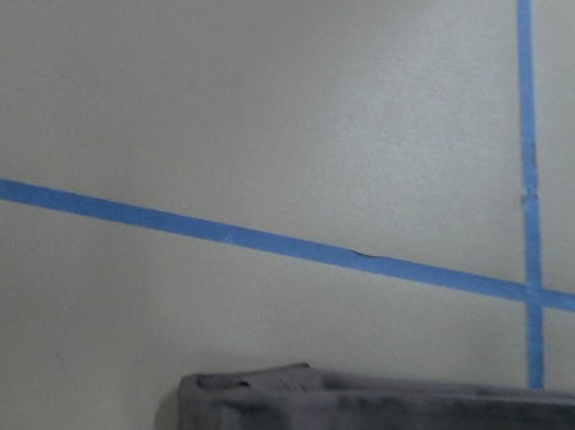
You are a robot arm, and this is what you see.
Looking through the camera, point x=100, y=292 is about 27.3 cm away.
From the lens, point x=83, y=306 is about 27.0 cm away.
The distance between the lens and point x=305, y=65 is 34.0 cm.
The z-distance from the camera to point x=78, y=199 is 28.5 cm.
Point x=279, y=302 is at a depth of 29.1 cm.
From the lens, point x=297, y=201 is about 31.1 cm away.
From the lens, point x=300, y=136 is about 32.4 cm away.
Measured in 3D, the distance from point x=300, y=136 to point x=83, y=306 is 14.2 cm.
